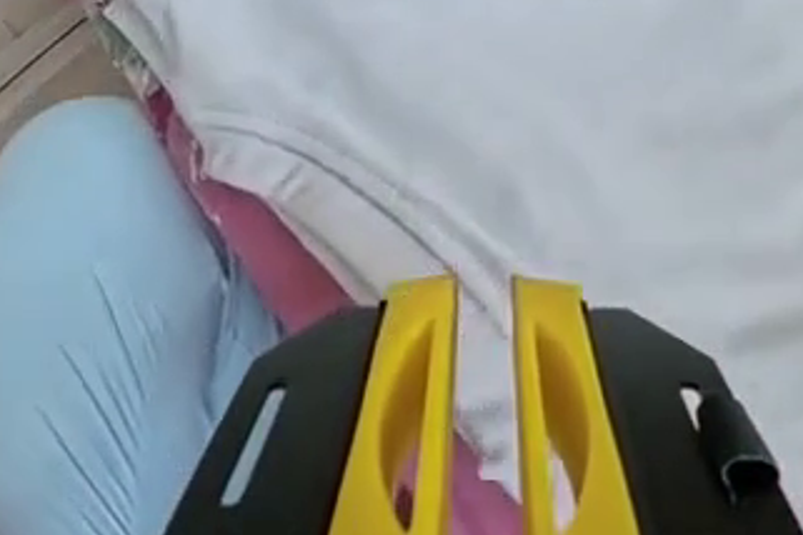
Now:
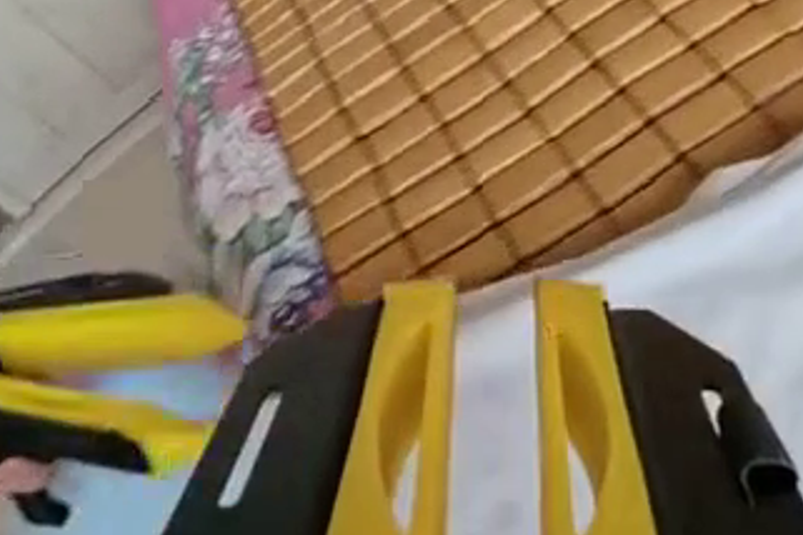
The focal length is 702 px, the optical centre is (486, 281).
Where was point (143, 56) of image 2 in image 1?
out of view
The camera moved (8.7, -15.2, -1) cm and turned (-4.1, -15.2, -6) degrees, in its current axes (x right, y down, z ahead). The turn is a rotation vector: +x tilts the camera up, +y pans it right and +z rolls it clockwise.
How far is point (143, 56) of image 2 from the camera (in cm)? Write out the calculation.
Match in image 1: out of view, so can't triangulate
Depth by eye ~ 129.1 cm
